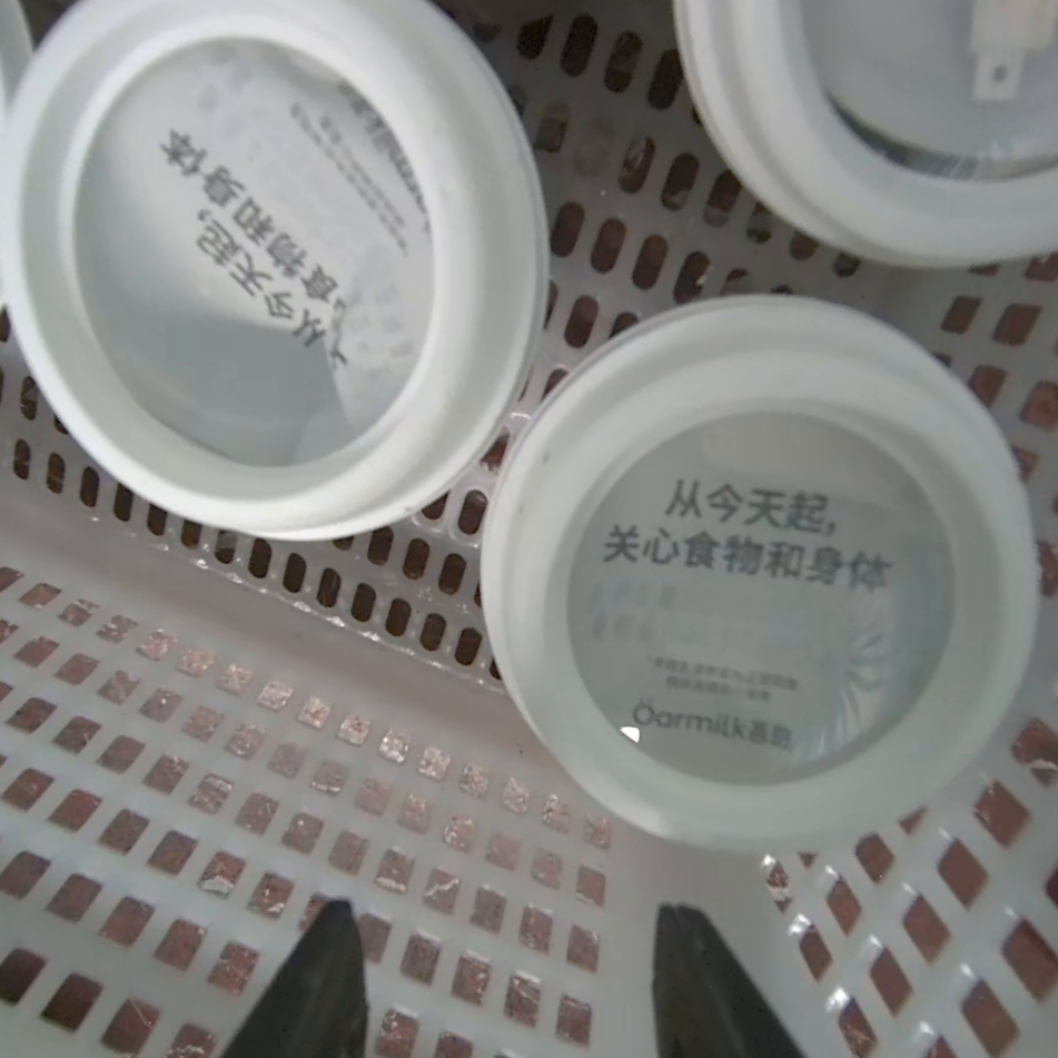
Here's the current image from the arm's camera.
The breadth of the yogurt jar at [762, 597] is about 7 cm.
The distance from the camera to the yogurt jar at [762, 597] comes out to 11 cm.
